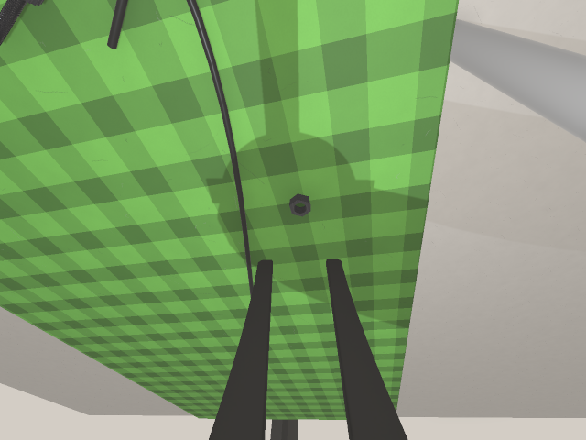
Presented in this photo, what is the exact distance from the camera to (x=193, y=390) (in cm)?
60.2

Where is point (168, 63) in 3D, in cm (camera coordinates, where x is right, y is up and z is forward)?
(-7.4, 9.3, 16.0)

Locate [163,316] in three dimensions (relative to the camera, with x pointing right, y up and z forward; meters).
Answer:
(-0.182, -0.136, 0.375)

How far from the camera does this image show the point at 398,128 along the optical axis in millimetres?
179

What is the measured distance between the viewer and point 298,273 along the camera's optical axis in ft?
0.959

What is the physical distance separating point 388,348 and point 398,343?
2.3 centimetres

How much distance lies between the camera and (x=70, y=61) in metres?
0.162

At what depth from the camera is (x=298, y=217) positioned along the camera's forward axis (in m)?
0.237

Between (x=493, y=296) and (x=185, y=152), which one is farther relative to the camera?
(x=493, y=296)

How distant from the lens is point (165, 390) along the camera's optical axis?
24.34 inches

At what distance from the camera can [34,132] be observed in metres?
0.194

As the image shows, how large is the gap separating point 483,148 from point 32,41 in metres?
1.223

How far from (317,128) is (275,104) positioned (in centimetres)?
3.2

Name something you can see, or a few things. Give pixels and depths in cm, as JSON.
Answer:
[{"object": "bolt", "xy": [12, 15], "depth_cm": 14.0}, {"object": "nut", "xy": [298, 209], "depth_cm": 22.6}]

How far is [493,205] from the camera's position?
3.864 ft

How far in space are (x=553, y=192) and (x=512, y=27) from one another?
0.734 metres

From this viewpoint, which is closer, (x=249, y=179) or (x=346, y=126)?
(x=346, y=126)

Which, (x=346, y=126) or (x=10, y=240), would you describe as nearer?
(x=346, y=126)
